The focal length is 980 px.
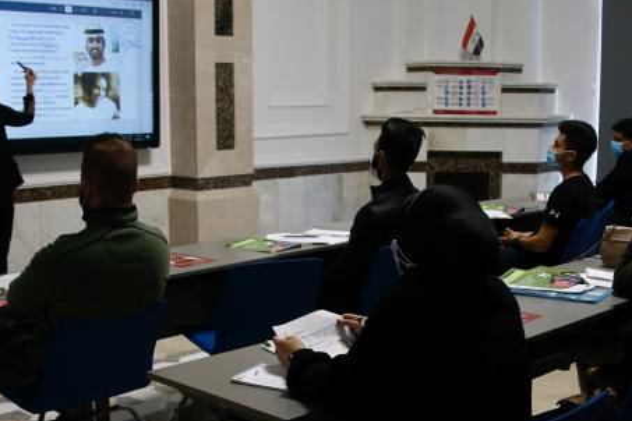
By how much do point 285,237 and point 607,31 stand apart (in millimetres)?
4970

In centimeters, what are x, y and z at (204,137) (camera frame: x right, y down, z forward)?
(-76, -50, 671)

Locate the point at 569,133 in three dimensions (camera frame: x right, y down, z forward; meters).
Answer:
(1.13, -0.34, 4.48)

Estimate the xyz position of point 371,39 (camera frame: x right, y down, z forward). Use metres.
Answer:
(0.47, -1.45, 8.49)

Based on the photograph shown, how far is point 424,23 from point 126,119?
3.28 meters

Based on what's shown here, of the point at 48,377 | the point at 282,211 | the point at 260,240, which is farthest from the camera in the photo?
the point at 282,211

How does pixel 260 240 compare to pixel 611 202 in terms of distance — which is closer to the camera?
pixel 260 240

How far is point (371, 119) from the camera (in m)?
8.47

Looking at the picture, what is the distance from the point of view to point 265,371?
2.28m

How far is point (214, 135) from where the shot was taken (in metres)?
6.77

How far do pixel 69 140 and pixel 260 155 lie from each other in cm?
189

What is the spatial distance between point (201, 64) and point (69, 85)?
962mm

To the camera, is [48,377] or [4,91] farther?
[4,91]

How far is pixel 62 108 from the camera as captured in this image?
239 inches

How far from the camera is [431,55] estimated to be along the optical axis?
8.68 meters

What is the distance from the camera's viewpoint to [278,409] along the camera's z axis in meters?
2.05

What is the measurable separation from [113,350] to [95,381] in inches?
4.4

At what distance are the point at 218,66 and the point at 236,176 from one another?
77cm

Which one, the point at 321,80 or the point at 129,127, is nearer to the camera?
the point at 129,127

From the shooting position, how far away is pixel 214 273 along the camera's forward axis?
3.76 metres

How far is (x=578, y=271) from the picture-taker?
3.56 metres

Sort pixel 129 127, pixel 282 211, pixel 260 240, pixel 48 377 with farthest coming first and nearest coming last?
pixel 282 211 → pixel 129 127 → pixel 260 240 → pixel 48 377

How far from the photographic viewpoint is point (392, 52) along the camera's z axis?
8681 mm
